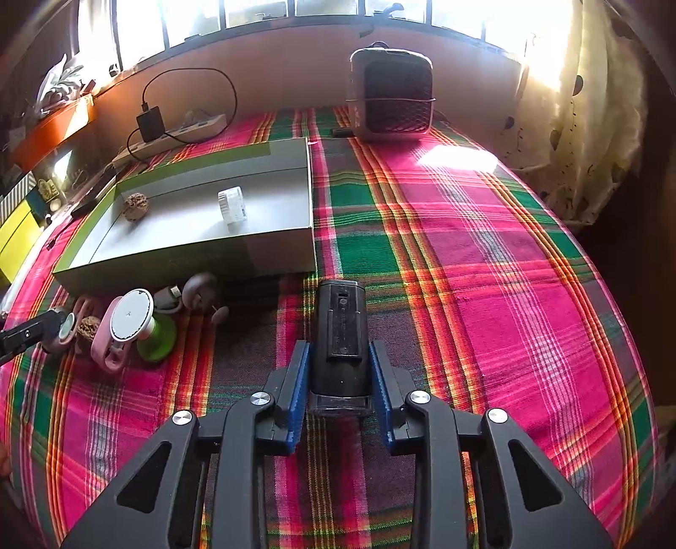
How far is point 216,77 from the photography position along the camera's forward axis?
367 mm

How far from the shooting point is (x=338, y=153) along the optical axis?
0.28m

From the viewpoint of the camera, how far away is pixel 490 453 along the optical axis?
0.05 meters

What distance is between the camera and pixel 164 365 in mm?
121

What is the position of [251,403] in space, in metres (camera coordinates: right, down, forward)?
(-0.027, 0.039, 0.075)

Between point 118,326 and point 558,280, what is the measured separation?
30.2cm

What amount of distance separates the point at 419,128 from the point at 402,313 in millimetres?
274

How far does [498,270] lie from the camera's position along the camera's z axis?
161mm

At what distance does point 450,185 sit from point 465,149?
144mm

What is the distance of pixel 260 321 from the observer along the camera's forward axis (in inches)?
5.54

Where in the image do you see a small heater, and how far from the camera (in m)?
[391,99], 0.251 m

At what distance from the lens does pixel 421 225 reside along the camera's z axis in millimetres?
190

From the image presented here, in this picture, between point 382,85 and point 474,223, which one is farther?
point 382,85

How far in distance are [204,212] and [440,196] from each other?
218mm

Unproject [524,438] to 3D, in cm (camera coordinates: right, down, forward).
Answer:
(5.5, 4.5, 5.1)

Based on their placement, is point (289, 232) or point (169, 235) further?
point (169, 235)

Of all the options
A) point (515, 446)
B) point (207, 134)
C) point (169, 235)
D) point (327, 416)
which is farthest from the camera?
point (207, 134)

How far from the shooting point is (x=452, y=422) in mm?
64
